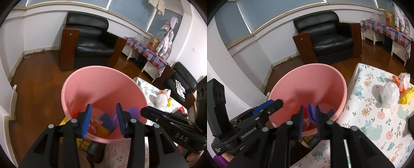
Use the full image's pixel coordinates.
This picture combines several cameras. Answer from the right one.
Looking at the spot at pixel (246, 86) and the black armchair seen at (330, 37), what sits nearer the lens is the spot at pixel (246, 86).
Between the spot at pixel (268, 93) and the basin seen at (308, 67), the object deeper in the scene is the spot at pixel (268, 93).
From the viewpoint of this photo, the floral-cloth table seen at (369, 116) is 13.5 centimeters away.
